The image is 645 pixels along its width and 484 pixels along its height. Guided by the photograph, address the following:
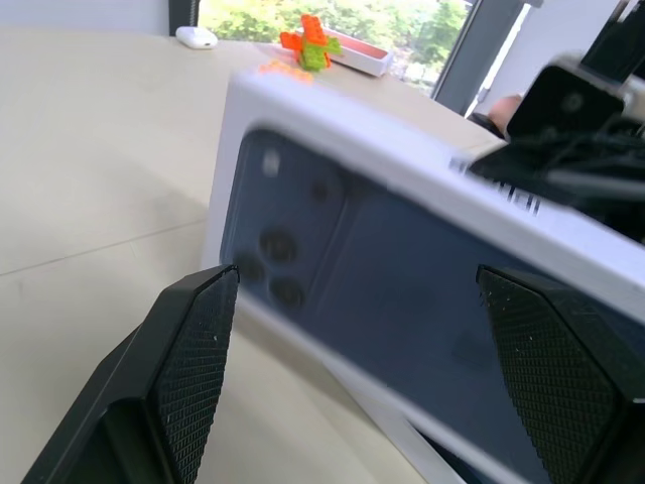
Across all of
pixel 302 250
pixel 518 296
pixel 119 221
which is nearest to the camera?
pixel 518 296

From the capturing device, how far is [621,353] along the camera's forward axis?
0.207 ft

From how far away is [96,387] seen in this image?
0.060m

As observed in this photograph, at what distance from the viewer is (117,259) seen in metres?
0.244

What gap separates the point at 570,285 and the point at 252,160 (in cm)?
11.7

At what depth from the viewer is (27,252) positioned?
22.9 centimetres

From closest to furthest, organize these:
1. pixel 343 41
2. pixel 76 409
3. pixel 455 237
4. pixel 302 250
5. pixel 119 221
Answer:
pixel 76 409, pixel 455 237, pixel 302 250, pixel 119 221, pixel 343 41

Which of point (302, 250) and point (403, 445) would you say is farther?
point (403, 445)

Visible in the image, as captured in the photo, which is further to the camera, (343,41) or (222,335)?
(343,41)

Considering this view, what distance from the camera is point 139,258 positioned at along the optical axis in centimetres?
25.0

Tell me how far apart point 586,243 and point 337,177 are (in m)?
0.080

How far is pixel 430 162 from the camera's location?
0.126 metres

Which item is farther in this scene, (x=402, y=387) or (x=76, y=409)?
(x=402, y=387)

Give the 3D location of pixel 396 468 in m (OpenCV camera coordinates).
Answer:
(0.036, 0.113, 0.197)

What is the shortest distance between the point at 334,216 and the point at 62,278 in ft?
0.567

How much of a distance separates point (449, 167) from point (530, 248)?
3.5 centimetres

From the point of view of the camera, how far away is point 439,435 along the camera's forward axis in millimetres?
177

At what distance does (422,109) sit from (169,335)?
2.303 feet

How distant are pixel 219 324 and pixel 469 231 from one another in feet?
0.265

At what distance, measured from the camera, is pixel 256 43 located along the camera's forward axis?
0.672 m

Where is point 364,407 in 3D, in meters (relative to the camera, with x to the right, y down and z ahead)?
(0.022, 0.090, 0.216)

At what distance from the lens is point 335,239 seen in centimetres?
15.2

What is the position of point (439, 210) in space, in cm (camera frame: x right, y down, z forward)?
(3.7, -1.1, 12.6)
